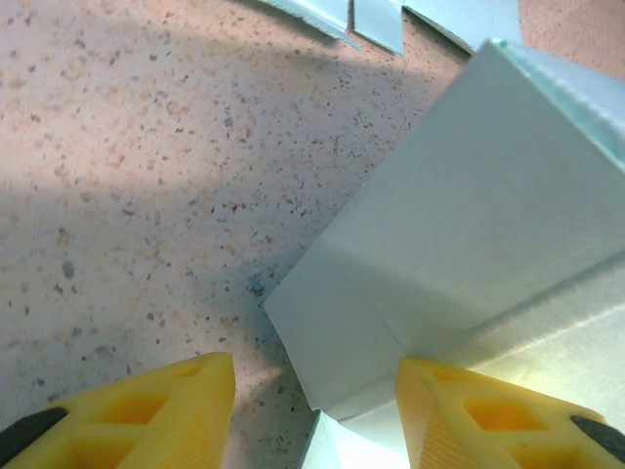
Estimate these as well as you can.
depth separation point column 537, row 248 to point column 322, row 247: 45 mm
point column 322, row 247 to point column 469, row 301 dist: 46 mm
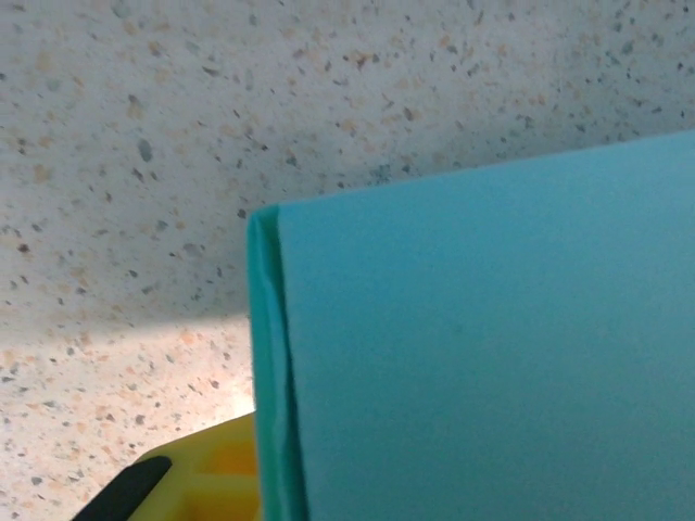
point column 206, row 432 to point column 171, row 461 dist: 9 mm
